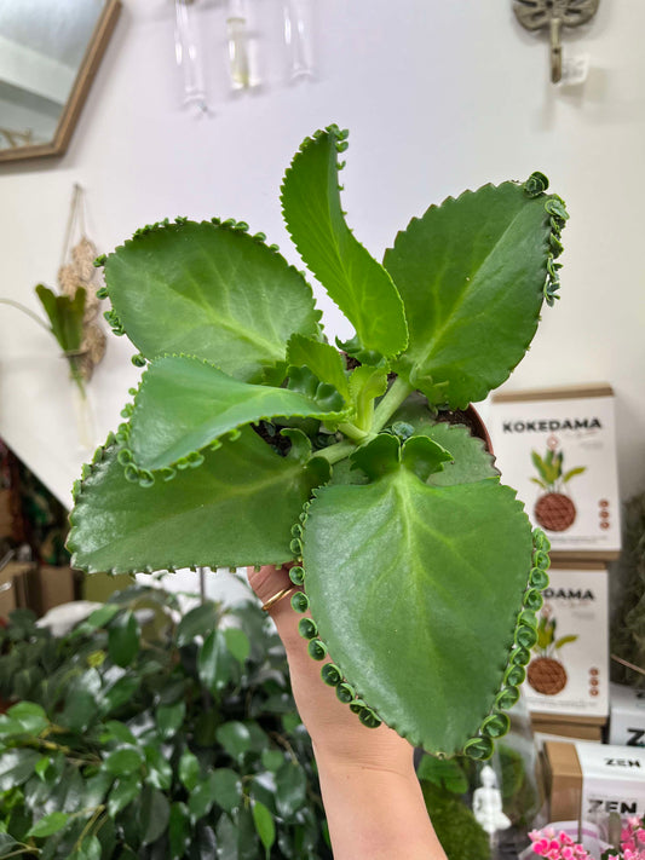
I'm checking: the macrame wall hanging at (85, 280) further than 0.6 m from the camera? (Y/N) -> Y
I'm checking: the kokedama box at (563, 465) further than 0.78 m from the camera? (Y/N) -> Y
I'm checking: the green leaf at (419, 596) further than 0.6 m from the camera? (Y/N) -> N
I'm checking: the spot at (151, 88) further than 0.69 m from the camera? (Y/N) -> Y
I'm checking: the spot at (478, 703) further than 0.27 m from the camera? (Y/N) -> Y
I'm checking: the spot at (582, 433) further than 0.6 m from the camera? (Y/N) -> Y
